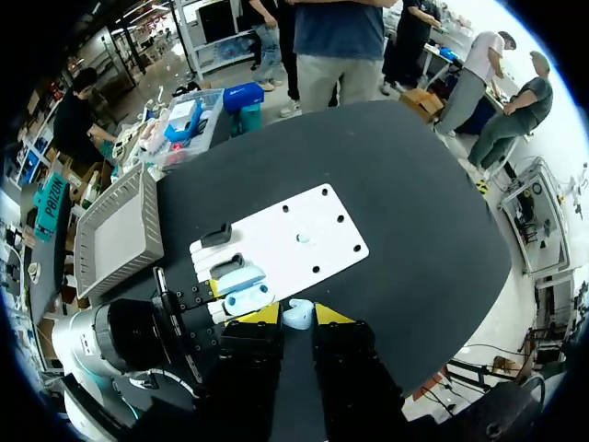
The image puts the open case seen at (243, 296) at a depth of 170 millimeters.
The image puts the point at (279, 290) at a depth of 307 millimeters.
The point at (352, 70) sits 549 millimeters from the camera.
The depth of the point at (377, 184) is 380 millimeters.
